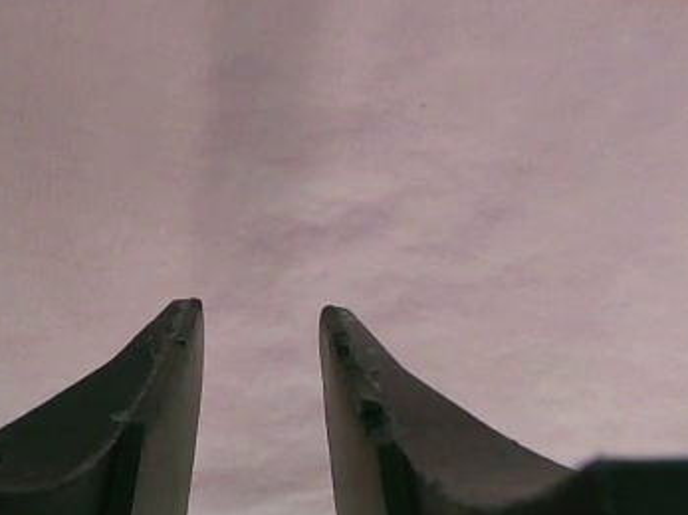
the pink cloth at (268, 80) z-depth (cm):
18.1
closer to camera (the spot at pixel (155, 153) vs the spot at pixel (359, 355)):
spot at pixel (359, 355)
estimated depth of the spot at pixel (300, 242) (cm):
19.9
